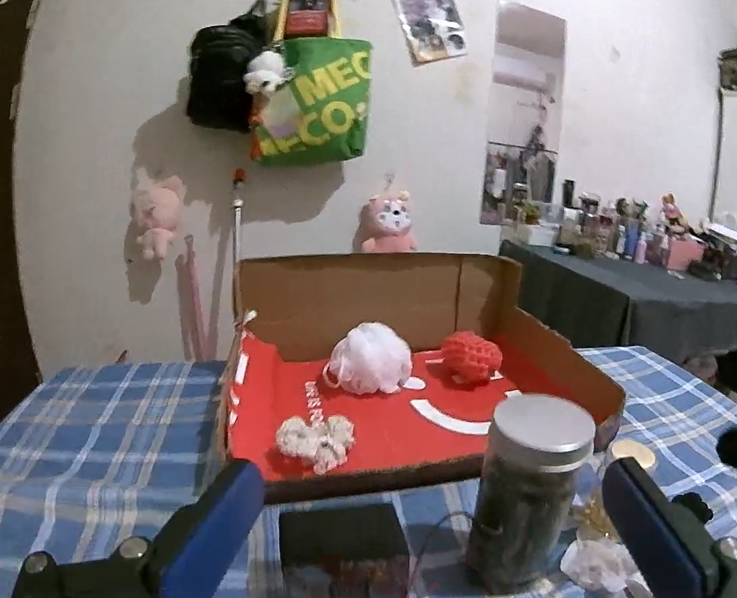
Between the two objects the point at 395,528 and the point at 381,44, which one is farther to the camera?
the point at 381,44

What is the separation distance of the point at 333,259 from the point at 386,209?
80.6 centimetres

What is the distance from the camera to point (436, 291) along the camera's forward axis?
539 millimetres

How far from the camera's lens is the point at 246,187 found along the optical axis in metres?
1.252

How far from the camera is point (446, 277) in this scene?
53.5 centimetres

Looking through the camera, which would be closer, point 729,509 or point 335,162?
point 729,509

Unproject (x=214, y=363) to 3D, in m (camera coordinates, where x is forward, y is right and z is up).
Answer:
(0.525, -0.210, -0.081)

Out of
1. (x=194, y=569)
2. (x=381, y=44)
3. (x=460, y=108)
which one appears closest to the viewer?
(x=194, y=569)

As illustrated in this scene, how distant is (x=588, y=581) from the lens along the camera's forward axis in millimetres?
197

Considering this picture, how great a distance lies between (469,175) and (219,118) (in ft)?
2.752

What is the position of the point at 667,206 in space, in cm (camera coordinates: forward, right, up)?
(144.9, 130.0, 46.0)

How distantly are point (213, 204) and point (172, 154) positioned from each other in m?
0.227

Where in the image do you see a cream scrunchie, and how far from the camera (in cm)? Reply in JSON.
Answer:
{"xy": [315, 440], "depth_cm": 31.9}

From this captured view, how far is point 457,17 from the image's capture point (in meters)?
1.166

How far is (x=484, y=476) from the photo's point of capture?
0.669ft

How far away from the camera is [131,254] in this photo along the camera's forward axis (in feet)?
4.080

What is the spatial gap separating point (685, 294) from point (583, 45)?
1.066 metres

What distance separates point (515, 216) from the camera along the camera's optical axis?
1403mm
